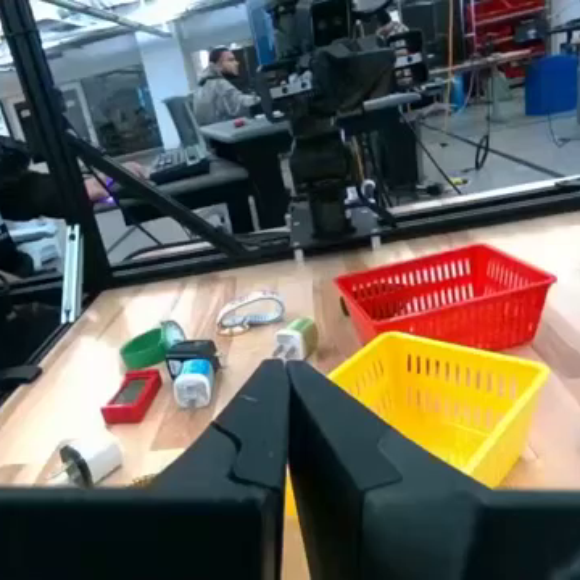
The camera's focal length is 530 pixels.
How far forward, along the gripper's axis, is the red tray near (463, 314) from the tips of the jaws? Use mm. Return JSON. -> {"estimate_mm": 276}
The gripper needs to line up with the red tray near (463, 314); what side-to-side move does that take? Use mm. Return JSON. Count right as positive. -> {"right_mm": 163}
